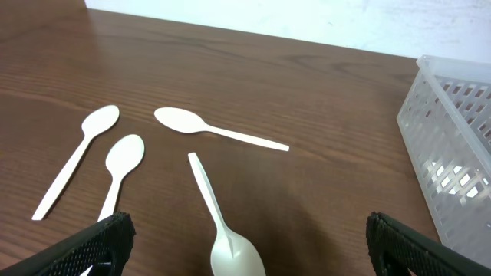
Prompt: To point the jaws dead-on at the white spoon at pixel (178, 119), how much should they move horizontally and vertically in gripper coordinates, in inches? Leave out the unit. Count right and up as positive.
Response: [-3.4, -1.7]

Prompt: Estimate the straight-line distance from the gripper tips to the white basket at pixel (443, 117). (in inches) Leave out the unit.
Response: 9.7

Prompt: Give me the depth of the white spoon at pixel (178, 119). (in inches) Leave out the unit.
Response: 12.4

